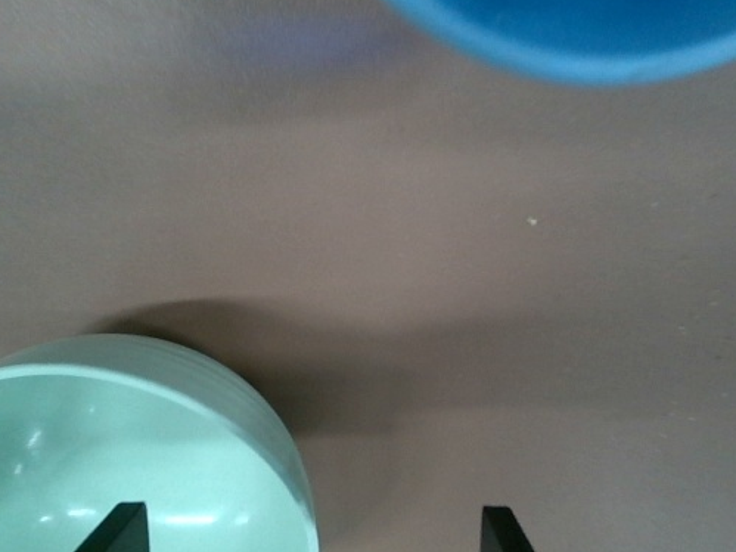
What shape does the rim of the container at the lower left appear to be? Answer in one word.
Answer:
Round
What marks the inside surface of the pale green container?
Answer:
Shiny white light reflections
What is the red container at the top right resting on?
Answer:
The container at the top right is blue, not red, and it is on a brownish-grey surface.
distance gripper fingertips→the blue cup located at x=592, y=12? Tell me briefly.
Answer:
The blue cup located at x=592, y=12 is located 141 mm from the end effector's fingertips.
